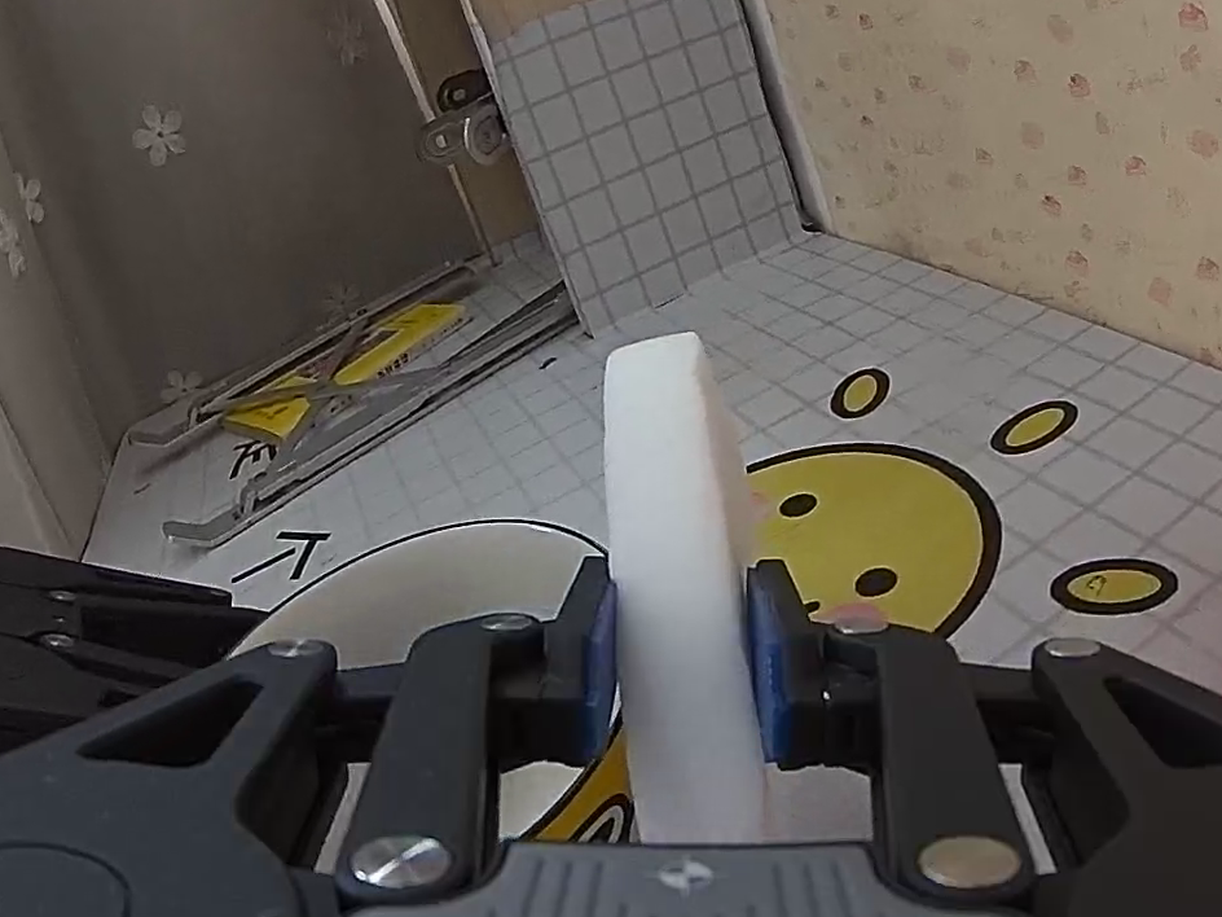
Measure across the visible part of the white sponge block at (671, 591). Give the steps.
Physical span ≈ 1.7 cm
Edge pixels: (618, 594), (743, 587)
Span in the image = √((743 − 618)² + (594 − 587)²) = 125 px
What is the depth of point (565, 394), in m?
0.45
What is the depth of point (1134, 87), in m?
0.28
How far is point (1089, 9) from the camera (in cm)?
28.4
